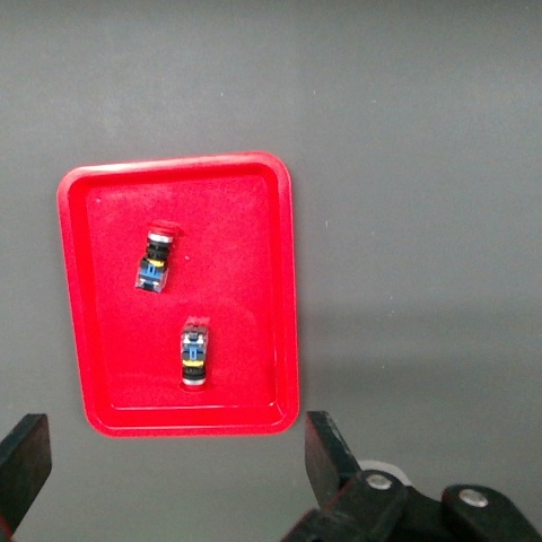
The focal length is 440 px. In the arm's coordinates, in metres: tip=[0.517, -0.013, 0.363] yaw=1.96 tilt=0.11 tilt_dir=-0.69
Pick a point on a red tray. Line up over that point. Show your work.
Red tray: at (227, 202)
Where the gripper would land: (228, 283)
Gap right in the picture ≈ 0.000 m
Gap up in the picture ≈ 0.097 m
Picture right, in the arm's axes = (cos(yaw), sin(yaw)) = (cos(1.96), sin(1.96)) = (-0.379, 0.925)
Picture up, in the arm's axes = (-sin(yaw), cos(yaw)) = (-0.925, -0.379)
Move = gap right · picture right + gap up · picture up = 0.000 · (-0.379, 0.925) + 0.097 · (-0.925, -0.379) = (-0.090, -0.037) m
Target = tip + move = (0.517, -0.013) + (-0.090, -0.037) = (0.427, -0.050) m
Length of the move = √((-0.090)² + (-0.037)²) = 0.097 m
Lined up already (within 0.02 m)? 0.097 ≥ 0.02, so no
